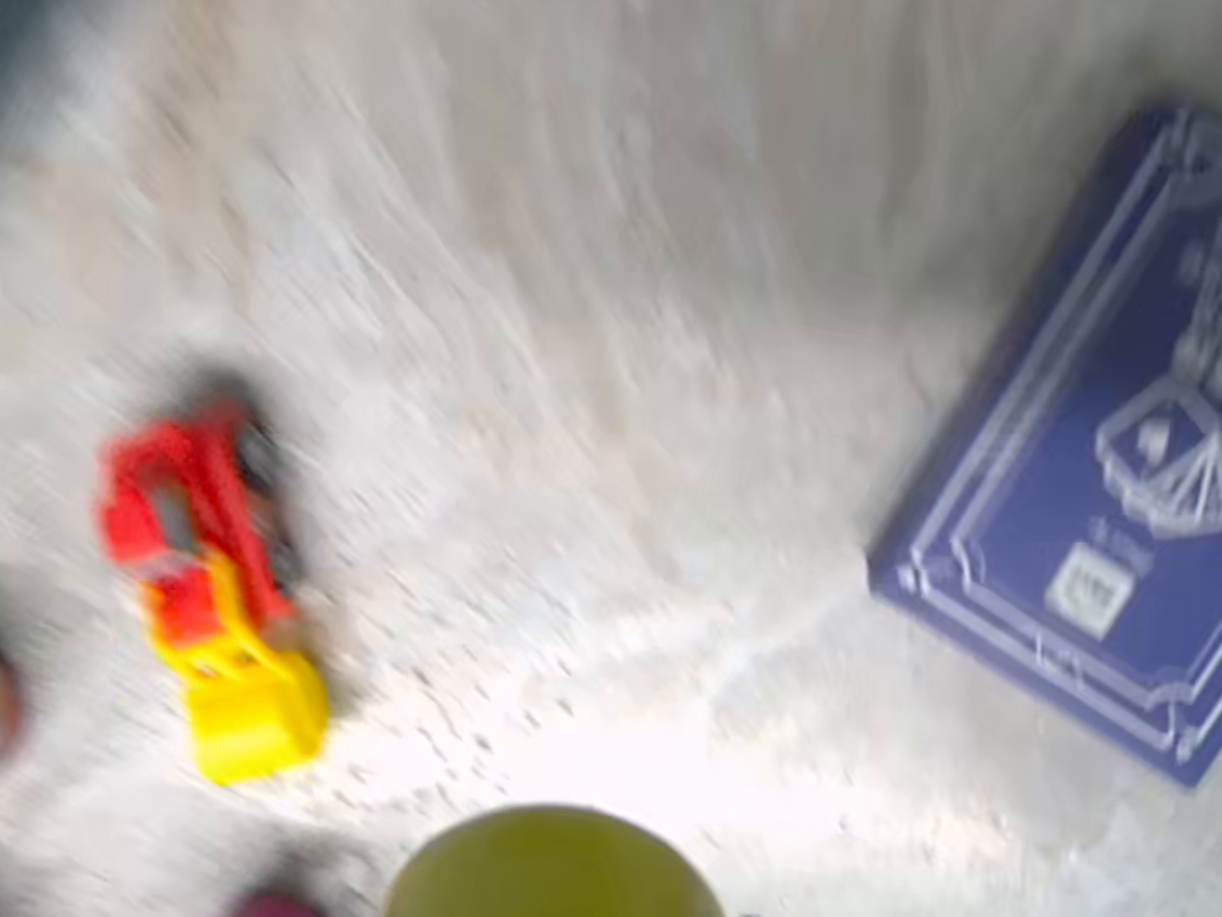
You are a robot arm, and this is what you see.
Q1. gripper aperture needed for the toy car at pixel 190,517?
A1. 2.9 cm

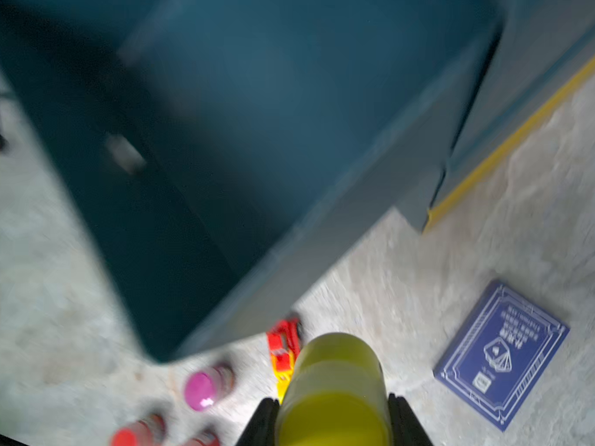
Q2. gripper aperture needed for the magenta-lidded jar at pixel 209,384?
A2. 3.0 cm

